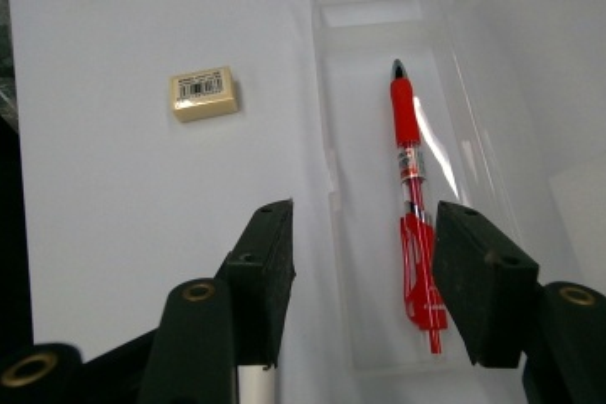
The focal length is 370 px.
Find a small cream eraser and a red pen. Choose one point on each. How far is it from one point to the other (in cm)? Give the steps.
Small cream eraser: at (202, 98), depth ≈ 18.9 cm
Red pen: at (426, 310), depth ≈ 14.8 cm
Gap in the image plane ≈ 14.3 cm
Depth gap = 18.9 - 14.8 = 4.1 cm
Distance = √(gap in the image plane² + depth gap²) = √(14.3² + 4.1²) = 14.9 cm
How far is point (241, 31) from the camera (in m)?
0.222
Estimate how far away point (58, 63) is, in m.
0.217
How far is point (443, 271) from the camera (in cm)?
9.6
